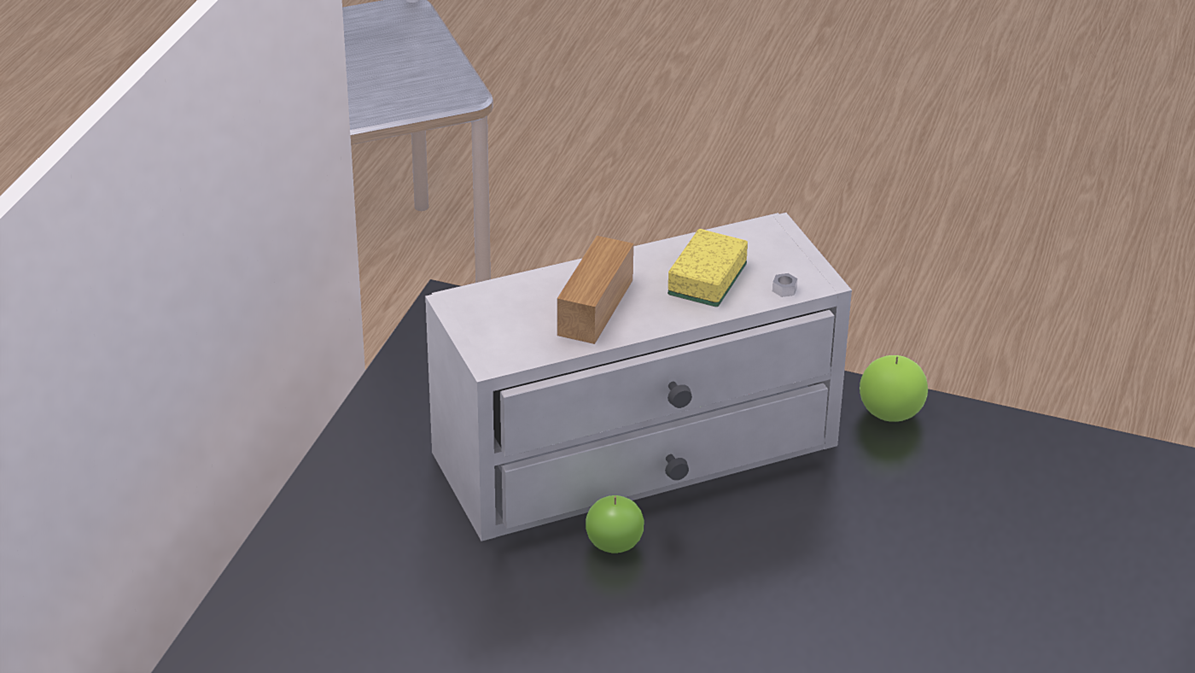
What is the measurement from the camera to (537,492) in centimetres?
266.5

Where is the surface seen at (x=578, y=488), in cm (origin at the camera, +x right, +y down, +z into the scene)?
(-2.2, 17.2, 268.6)

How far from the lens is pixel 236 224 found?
2.75 metres

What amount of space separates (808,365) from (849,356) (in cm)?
154.3

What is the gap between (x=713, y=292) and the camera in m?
2.65

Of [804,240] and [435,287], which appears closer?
[804,240]

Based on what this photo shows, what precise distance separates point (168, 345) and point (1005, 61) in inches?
112.37

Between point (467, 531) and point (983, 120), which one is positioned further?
point (983, 120)

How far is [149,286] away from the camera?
256.7 centimetres

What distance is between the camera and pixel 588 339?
2.61 metres

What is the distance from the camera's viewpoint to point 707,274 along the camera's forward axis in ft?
8.72

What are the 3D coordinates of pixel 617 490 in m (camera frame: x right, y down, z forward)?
(0.023, 0.177, 2.713)

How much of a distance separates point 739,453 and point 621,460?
0.507 ft

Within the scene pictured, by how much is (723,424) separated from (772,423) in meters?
0.07

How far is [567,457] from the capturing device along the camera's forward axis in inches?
104.41

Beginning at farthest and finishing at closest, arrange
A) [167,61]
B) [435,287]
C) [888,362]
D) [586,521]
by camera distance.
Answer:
[435,287] > [888,362] > [586,521] > [167,61]

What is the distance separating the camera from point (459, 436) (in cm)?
267.5
